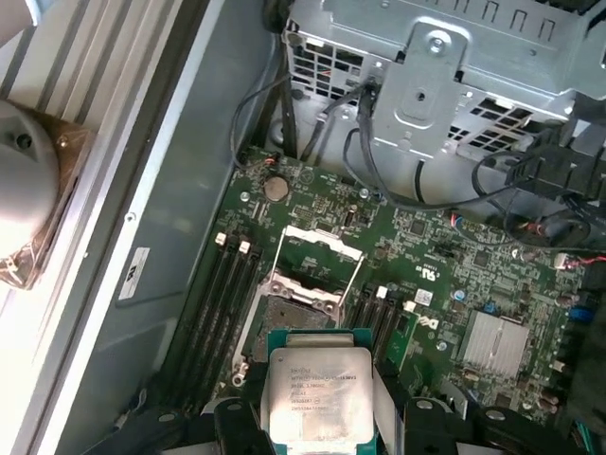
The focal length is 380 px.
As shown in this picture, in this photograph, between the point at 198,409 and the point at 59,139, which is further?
the point at 59,139

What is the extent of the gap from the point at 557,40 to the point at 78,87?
0.40 meters

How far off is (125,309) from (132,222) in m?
0.07

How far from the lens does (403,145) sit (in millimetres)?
237

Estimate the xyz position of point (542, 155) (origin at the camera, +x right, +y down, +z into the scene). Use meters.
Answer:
(0.156, -0.049, 0.241)

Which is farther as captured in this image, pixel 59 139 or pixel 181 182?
pixel 59 139

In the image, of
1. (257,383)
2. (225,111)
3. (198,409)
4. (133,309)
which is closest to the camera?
(257,383)

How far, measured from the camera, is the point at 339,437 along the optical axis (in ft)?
0.50

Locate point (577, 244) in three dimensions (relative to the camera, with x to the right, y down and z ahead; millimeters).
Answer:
(229, 10, 309)

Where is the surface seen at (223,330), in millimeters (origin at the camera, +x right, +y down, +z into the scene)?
(-64, 82, 311)

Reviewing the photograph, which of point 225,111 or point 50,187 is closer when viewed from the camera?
point 225,111

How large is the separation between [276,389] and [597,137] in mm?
250

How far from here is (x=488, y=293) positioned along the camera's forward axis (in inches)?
12.15

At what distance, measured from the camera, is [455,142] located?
12.86 inches

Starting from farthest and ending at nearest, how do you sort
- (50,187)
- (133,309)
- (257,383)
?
(50,187), (133,309), (257,383)

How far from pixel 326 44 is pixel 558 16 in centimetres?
14.9

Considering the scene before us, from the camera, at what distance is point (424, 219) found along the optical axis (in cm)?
31.5

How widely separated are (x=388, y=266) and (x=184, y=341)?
7.13 inches

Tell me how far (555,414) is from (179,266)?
31.5 cm

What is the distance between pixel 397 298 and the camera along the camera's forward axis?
30.0cm

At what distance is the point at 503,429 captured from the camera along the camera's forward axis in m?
0.10

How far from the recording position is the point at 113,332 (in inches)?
8.08

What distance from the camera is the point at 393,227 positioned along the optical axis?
31.5cm
